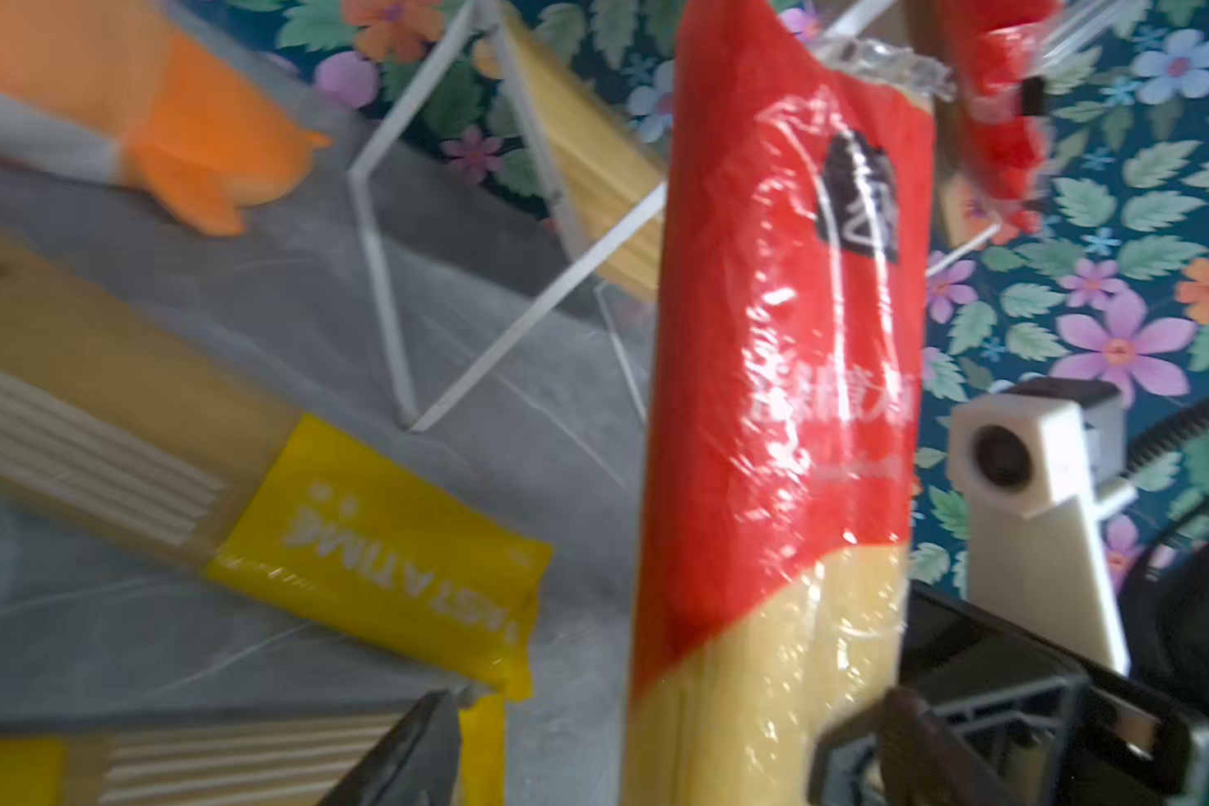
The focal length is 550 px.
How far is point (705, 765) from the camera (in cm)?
11.7
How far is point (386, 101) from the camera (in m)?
0.48
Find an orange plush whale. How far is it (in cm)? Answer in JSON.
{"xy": [62, 81], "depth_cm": 19.9}
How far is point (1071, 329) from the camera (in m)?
0.69
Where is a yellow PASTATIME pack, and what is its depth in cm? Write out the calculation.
Location: (354, 547)
Opposite edges: (255, 495), (536, 617)
Span in pixels = sqrt((536 - 255)**2 + (617 - 495)**2) = 306 px
True span ~ 14.6 cm
Distance from the camera = focal length * true span / span in pixels = 550 * 14.6 / 306 = 26.2 cm
